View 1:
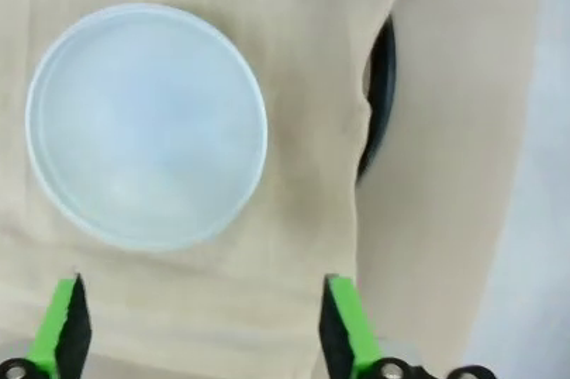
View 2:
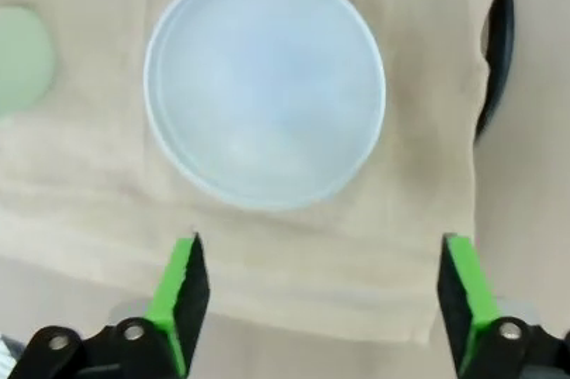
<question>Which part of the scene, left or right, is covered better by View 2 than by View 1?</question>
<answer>Left</answer>
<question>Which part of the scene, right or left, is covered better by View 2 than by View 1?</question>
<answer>Left</answer>
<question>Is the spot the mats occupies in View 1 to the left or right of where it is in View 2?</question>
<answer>Left</answer>
